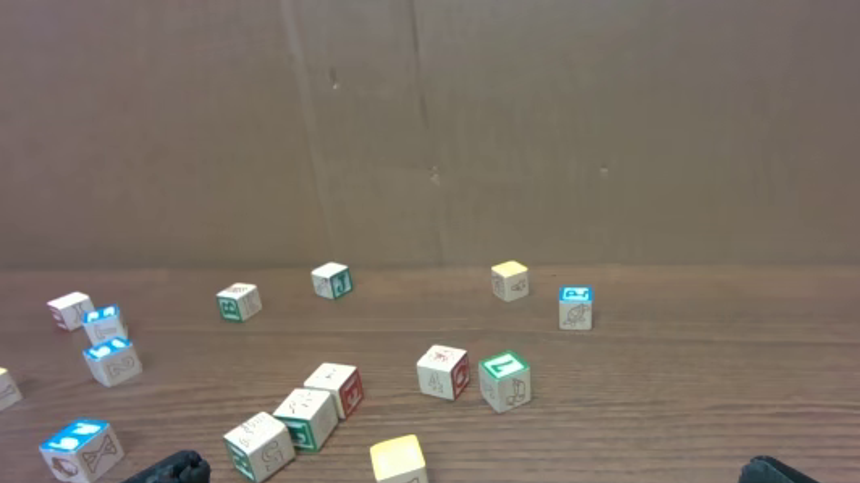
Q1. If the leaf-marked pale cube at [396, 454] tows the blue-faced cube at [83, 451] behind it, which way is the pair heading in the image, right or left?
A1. right

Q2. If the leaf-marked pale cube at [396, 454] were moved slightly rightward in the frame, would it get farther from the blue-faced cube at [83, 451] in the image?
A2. yes

